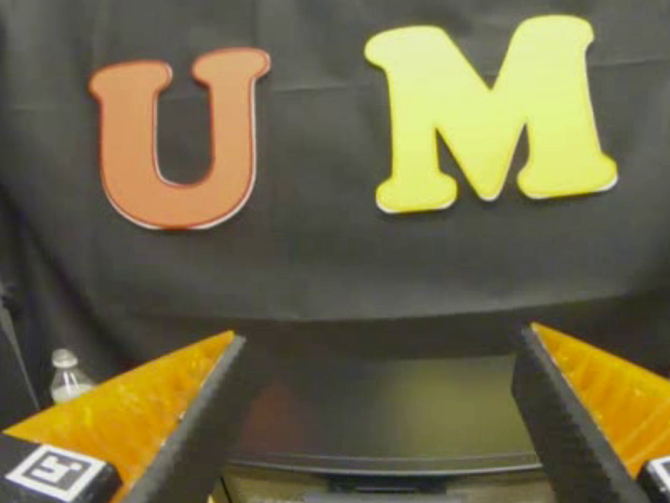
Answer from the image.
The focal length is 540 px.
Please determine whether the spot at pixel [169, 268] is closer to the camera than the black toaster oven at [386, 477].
Nope.

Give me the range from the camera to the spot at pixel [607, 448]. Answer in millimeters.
Approximately 89 mm.

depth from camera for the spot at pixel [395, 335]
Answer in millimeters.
The depth is 767 mm.

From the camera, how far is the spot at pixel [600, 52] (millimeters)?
Roughly 679 mm from the viewpoint.

